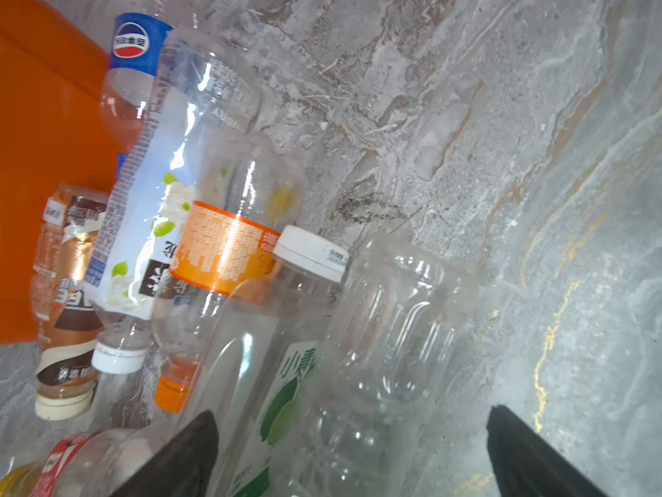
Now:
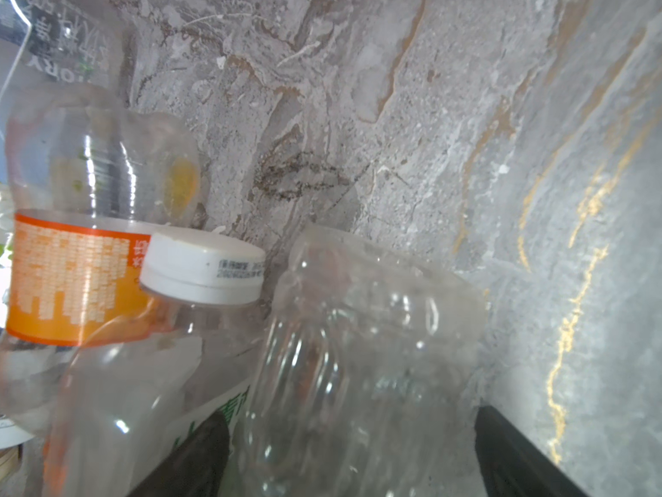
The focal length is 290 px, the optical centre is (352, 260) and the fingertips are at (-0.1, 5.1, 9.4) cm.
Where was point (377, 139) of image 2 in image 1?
[429, 191]
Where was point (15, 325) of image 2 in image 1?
[183, 273]
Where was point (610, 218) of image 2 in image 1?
[581, 262]
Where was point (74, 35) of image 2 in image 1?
[239, 98]
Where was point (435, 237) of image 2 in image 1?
[463, 261]
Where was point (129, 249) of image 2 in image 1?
[261, 236]
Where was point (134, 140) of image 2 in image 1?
[277, 170]
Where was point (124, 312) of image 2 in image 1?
[251, 276]
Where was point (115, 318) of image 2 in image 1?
[247, 279]
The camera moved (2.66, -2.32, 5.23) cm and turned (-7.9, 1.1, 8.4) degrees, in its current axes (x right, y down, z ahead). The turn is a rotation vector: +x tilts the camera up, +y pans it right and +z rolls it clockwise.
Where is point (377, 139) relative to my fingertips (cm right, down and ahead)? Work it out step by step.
In image 1: (429, 191)
Lens distortion: small
Corrected for the turn = (429, 191) rotated by (7.9, -1.1, -8.4) degrees = (412, 137)
Parallax in x = 412 - 377 = 35 px
Pixels from centre = 412 - 352 = 60 px
Depth = (focal length * move right - pixels from centre * move ahead) / parallax = (290 * 2.66 - 60 * 5.23) / 35 = (771.4 - 313.8) / 35 = 457.6 / 35 = 13.1 cm
Right of the camera ≈ 1.2 cm
Down from the camera ≈ -5.1 cm
Offset = (right, down, depth) - fingertips = (1.2, -5.1, 13.1) - (-0.1, 5.1, 9.4) = (1.3, -10.2, 3.7) cm
Between the fingers? no
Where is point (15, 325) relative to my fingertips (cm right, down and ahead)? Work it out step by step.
In image 1: (183, 273)
Lens distortion: small
Corrected for the turn = (183, 273) rotated by (7.9, -1.1, -8.4) degrees = (177, 258)
Parallax in x = 177 - 15 = 162 px
Pixels from centre = 177 - 352 = -175 px
Depth = (focal length * move right - pixels from centre * move ahead) / parallax = (290 * 2.66 - (-175) * 5.23) / 162 = (771.4 - (-915.25)) / 162 = 1686.65 / 162 = 10.4 cm
Right of the camera = (x - centre x) * depth / focal length = (15 - 352) * 10.4 / 290 = -12.1 cm
Down from the camera = (y - centre y) * depth / focal length = (325 - 260) * 10.4 / 290 = 2.3 cm
Offset = (right, down, depth) - fingertips = (-12.1, 2.3, 10.4) - (-0.1, 5.1, 9.4) = (-12.0, -2.8, 1.0) cm
Between the fingers? no
